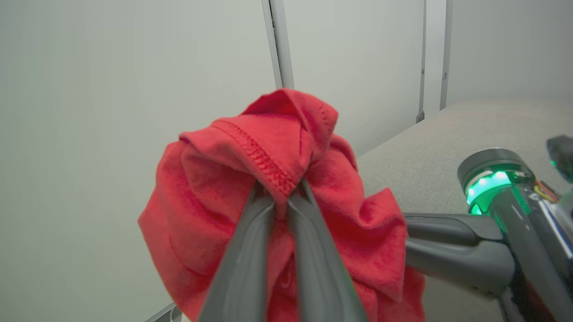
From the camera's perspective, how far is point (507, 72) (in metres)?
1.051

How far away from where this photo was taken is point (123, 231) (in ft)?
1.674

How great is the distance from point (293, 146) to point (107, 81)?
0.532 m

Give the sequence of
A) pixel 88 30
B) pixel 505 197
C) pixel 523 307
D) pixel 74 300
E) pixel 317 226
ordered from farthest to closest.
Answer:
1. pixel 74 300
2. pixel 88 30
3. pixel 505 197
4. pixel 523 307
5. pixel 317 226

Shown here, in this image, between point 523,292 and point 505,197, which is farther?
point 505,197

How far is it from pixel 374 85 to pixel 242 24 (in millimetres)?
720

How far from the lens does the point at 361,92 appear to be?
1.006m

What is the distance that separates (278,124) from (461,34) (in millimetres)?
1590

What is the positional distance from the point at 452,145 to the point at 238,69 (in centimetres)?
62.2

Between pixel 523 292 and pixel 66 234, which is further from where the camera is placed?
pixel 66 234

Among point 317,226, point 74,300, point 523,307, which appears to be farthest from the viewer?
point 74,300

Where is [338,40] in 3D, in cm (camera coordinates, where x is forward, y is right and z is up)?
(83.7, 19.9, 44.0)

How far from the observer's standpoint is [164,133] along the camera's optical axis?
0.526m

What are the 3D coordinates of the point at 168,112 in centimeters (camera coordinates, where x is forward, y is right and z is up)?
(52.3, -28.3, 10.1)

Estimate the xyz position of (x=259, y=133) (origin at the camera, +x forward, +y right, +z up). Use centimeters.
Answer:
(8.9, -1.1, 0.8)

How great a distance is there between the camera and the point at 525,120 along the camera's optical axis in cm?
66.3

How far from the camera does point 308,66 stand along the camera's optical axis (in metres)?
0.771

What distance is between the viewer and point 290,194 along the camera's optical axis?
3.19 inches

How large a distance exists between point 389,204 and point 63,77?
22.75 inches

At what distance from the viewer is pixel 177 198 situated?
0.330 ft

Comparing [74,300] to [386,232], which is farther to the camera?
[74,300]

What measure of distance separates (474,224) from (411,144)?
0.602m

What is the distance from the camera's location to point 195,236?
9.4cm
